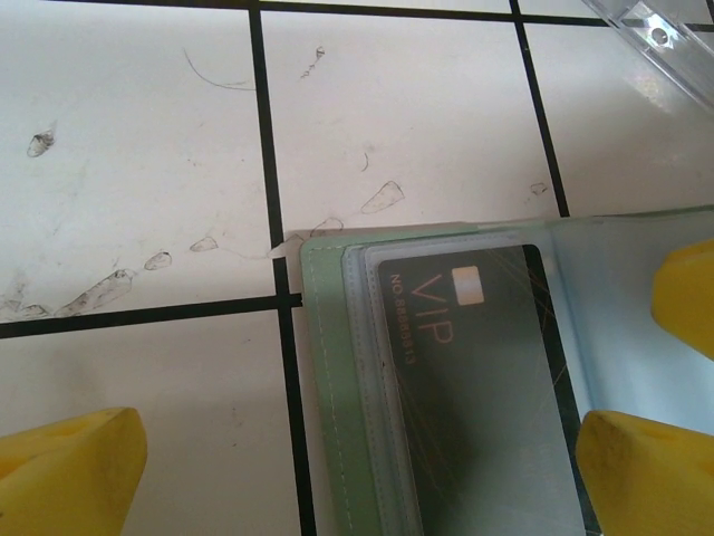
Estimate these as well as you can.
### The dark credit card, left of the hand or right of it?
right

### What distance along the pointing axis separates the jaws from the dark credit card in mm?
approx. 26 millimetres

